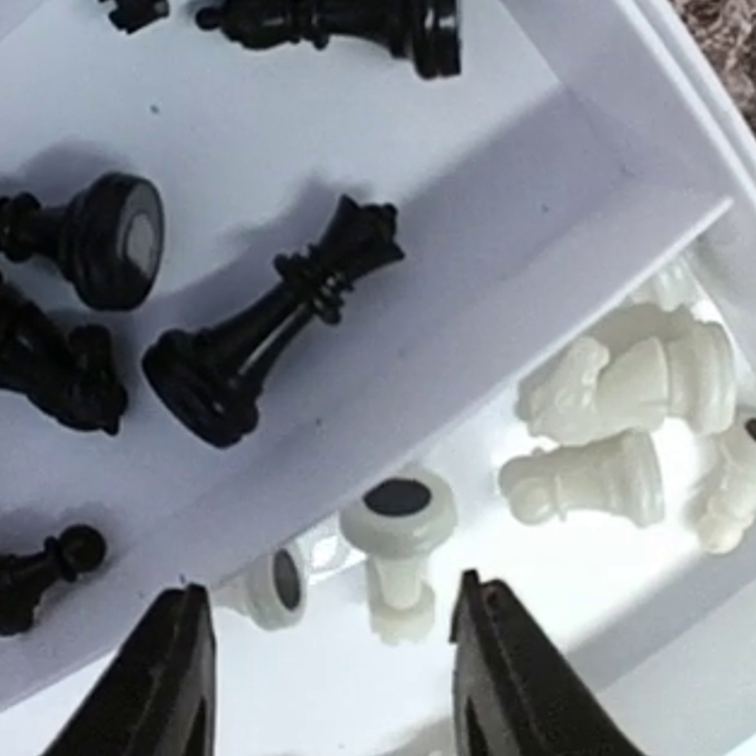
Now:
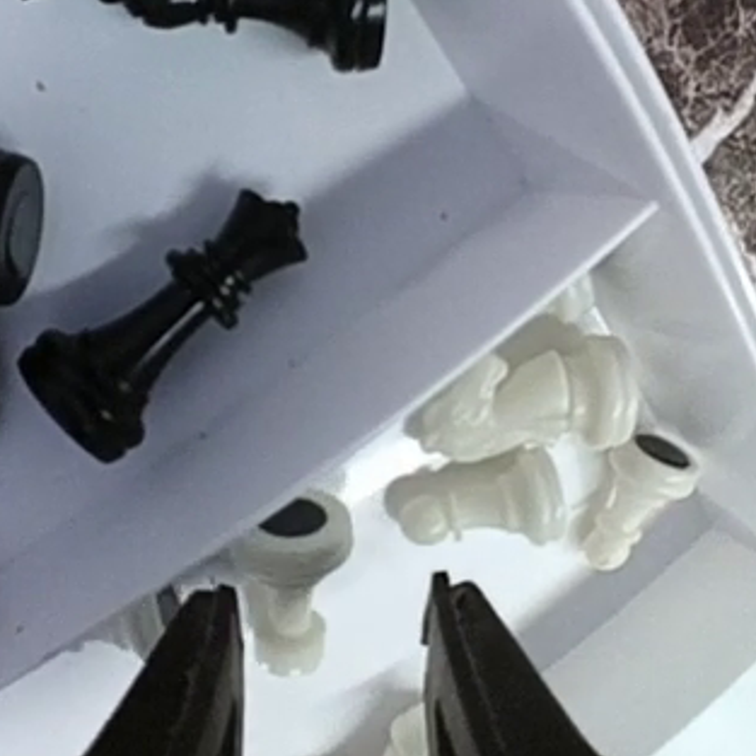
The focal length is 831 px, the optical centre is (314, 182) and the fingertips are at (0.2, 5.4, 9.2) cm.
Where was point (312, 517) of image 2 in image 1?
[416, 497]
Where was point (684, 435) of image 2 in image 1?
out of view
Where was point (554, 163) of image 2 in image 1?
[645, 154]
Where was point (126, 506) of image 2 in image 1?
[247, 485]
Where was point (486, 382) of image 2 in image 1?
[588, 369]
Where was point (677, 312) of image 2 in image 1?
out of view
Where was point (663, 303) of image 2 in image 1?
out of view
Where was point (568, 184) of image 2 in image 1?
[658, 176]
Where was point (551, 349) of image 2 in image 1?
[654, 335]
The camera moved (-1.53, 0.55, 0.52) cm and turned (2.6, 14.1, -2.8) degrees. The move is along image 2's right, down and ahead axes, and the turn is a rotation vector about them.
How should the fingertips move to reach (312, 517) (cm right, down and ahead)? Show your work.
Same point in image 1: (416, 497)
Lens distortion: large, but it mostly cancels out here
Corrected for the turn = (416, 497) rotated by (-2.6, -14.1, 2.8) degrees = (194, 542)
Disparity in x = 194 - 312 = -118 px
Pixels from centre = 194 - 314 = -120 px
Depth = (focal length * move right - pixels from centre * move ahead) / disparity = (831 * (-1.53) - (-120) * 0.52) / (-118) = (-1271.43 - (-62.4)) / (-118) = -1209.03 / (-118) = 10.2 cm
Right of the camera ~ 0.0 cm
Down from the camera ~ 4.4 cm
Offset = (right, down, depth) - fingertips = (0.0, 4.4, 10.2) - (0.2, 5.4, 9.2) = (-0.2, -1.0, 1.0) cm
Would the fingertips close on that exact spot? maybe
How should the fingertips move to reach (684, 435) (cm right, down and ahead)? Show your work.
Same point in image 1: out of view, so can't triangulate
Estimated depth ~ 12.5 cm
Right of the camera ~ 6.2 cm
Down from the camera ~ 4.2 cm
Offset = (right, down, depth) - fingertips = (6.2, 4.2, 12.5) - (0.2, 5.4, 9.2) = (6.0, -1.2, 3.3) cm
Would the fingertips close on that exact spot? no
